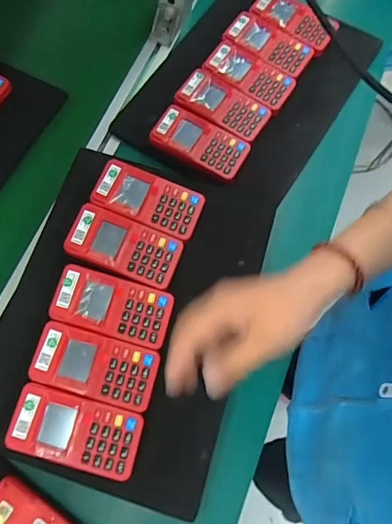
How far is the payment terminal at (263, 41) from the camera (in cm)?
55.8
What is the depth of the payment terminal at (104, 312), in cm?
42.5
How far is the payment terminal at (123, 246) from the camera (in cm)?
44.7
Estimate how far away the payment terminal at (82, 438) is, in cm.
39.3
